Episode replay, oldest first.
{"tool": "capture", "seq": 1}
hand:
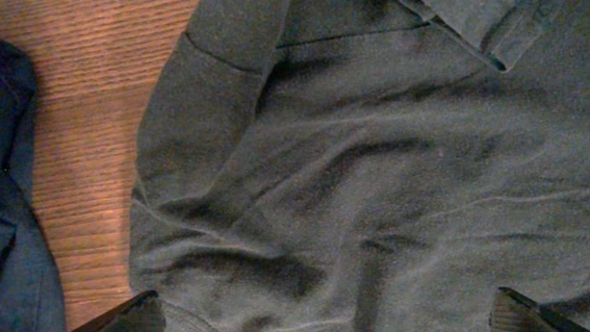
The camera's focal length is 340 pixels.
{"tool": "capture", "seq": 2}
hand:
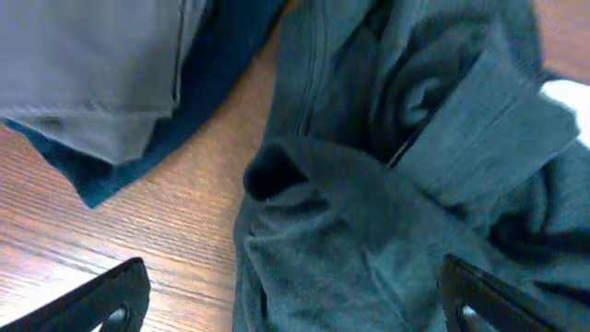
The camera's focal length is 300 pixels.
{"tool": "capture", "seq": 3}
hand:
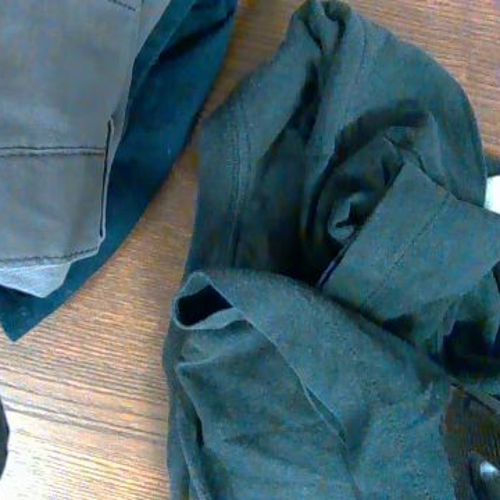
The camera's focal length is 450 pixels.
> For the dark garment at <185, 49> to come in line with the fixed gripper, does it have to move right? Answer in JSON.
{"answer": true}
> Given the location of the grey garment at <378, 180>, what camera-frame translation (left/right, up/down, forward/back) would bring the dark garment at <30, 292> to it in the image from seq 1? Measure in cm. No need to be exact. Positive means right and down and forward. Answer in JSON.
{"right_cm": 17, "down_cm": -6, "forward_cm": -1}
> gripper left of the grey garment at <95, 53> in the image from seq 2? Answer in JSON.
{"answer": false}
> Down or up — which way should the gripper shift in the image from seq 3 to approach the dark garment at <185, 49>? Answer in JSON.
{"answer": "up"}
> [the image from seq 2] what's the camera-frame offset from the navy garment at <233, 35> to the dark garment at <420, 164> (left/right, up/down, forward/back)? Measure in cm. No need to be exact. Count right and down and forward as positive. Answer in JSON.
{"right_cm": 9, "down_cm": 7, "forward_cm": -3}
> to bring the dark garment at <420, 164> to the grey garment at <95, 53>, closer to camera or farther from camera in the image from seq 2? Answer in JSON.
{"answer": "closer"}
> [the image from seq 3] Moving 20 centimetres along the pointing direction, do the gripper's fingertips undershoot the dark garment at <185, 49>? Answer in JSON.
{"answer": false}
